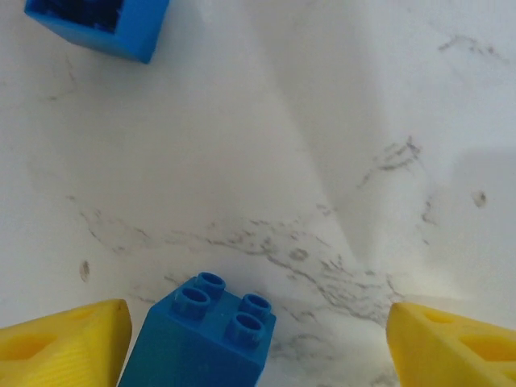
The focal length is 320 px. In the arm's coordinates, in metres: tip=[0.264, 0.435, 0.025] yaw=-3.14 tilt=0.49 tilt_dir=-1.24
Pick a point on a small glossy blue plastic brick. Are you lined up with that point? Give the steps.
Small glossy blue plastic brick: at (211, 339)
Going straight down, the gripper lands at: (259, 318)
Gap right in the picture ~ -0.008 m
Gap up in the picture ~ 0.001 m
Picture right, in the arm's axes = (cos(yaw), sin(yaw)) = (cos(-3.14), sin(-3.14)) = (-1.000, -0.002)
Picture up, in the arm's axes = (-sin(yaw), cos(yaw)) = (0.002, -1.000)
Move = gap right * picture right + gap up * picture up = -0.008 * (-1.000, -0.002) + 0.001 * (0.002, -1.000) = (0.008, -0.001) m
New position = tip + move = (0.264, 0.435) + (0.008, -0.001) = (0.272, 0.434) m
Length of the move = sqrt(0.008**2 + (-0.001)**2) = 0.008 m
Lined up (within 0.02 m)? 0.008 < 0.02, so yes
